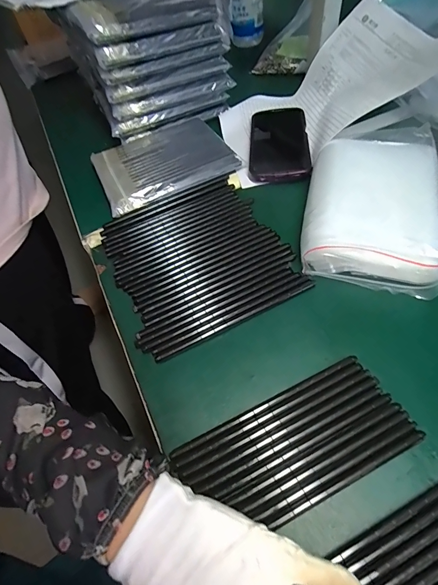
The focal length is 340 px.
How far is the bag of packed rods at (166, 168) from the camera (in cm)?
47.6
